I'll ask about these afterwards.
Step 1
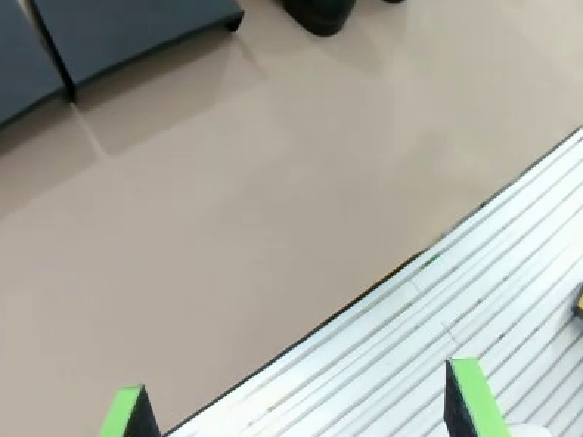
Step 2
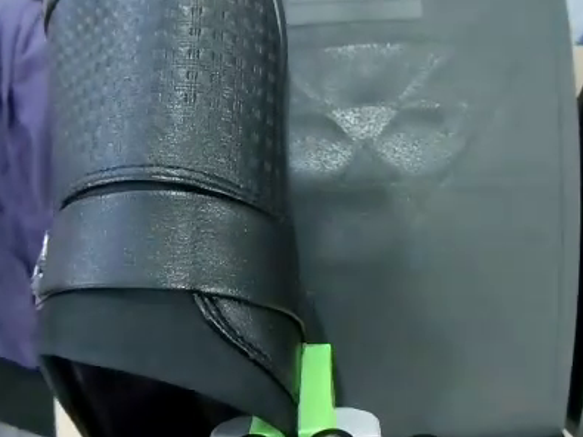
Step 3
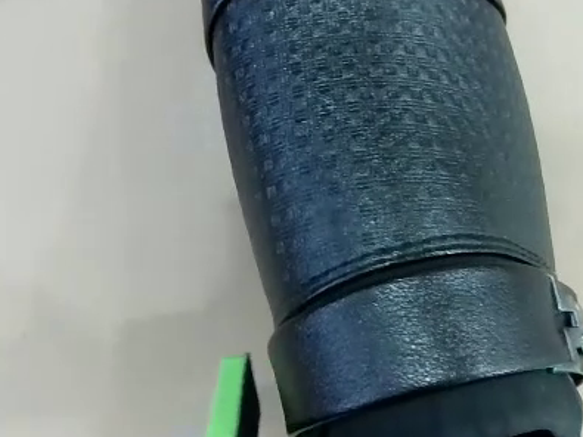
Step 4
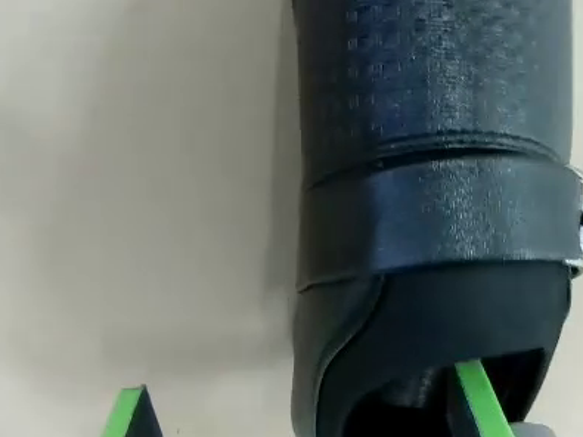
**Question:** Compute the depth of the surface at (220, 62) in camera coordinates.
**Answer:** From the lens, the surface at (220, 62) is about 6.2 inches away.

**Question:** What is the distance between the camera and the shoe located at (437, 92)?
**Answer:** The distance from the camera to the shoe located at (437, 92) is 4.1 inches.

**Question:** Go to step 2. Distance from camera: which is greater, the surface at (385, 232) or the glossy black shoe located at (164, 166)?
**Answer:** Measured from the camera, the farther of the surface at (385, 232) and the glossy black shoe located at (164, 166) is the surface at (385, 232).

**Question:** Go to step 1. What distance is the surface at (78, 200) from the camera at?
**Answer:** Relative to the camera, the surface at (78, 200) sits at a depth of 21.5 inches.

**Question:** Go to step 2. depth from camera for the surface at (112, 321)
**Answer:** Along the camera's viewing axis, the surface at (112, 321) is 3.9 inches out.

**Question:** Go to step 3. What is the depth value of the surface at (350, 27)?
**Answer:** Measured from the camera, the surface at (350, 27) is 4.6 inches away.

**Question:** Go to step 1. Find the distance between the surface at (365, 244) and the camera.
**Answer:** From where the picture was taken, the surface at (365, 244) is about 23.1 inches away.

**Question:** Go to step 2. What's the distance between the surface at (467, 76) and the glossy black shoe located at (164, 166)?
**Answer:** The real-world distance between the surface at (467, 76) and the glossy black shoe located at (164, 166) is approximately 6.6 inches.

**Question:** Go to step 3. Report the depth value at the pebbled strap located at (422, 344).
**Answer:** The camera is separated from the pebbled strap located at (422, 344) by 3.8 inches.

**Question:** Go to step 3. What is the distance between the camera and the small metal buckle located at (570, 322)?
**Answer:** The z-distance from the camera to the small metal buckle located at (570, 322) is 4.1 inches.

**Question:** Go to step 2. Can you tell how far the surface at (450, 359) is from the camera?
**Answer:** The z-distance from the camera to the surface at (450, 359) is 9.6 inches.

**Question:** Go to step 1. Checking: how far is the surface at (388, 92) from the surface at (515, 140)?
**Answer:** The distance separating the surface at (388, 92) and the surface at (515, 140) is roughly 7.4 inches.

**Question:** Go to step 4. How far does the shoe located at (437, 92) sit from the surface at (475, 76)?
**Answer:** The Euclidean distance from the surface at (475, 76) to the shoe located at (437, 92) measures 0.4 inches.

